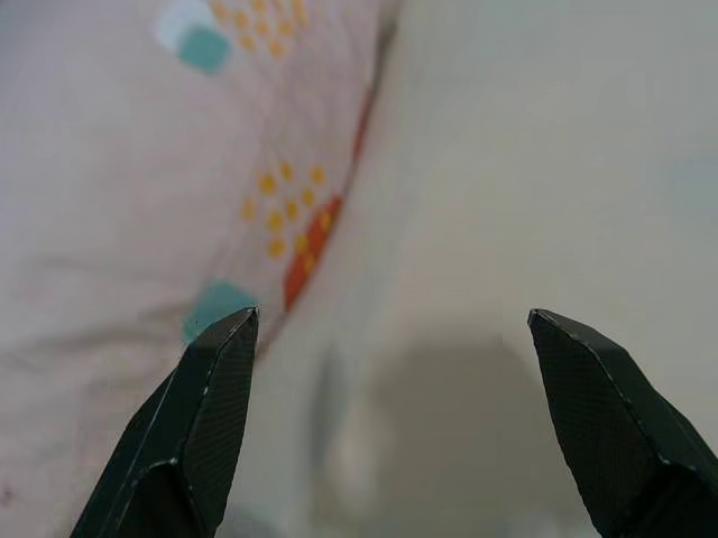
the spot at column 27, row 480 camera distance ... 16.5 centimeters
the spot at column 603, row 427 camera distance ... 7.9 centimeters
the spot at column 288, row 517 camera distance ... 17.8 centimeters
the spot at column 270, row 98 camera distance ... 23.1 centimeters
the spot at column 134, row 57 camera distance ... 19.6 centimeters
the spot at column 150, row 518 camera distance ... 6.2 centimeters
